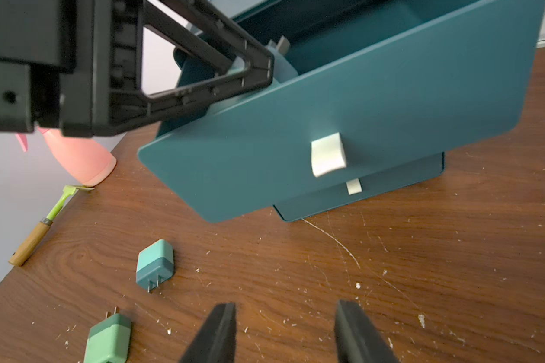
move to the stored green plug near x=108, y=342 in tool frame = 7 inches left, 9 inches down, 5 inches forward
